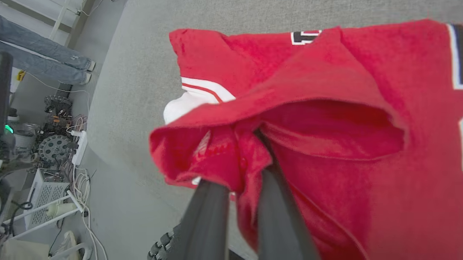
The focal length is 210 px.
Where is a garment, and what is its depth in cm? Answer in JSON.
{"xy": [4, 30], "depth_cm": 139.5}
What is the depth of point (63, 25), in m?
2.819
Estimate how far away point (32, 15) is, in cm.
254.4
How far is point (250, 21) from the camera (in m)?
0.233
